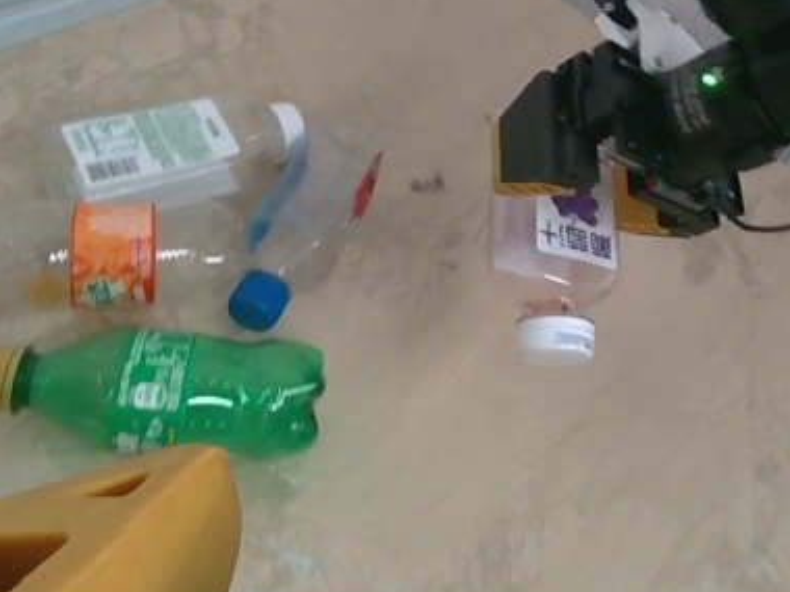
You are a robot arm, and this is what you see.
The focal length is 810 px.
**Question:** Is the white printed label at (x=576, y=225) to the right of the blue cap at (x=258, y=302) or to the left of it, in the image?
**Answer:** right

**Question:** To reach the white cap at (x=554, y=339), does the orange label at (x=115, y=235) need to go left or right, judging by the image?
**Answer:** right

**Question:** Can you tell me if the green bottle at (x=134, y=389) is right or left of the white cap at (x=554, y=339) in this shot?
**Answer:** left

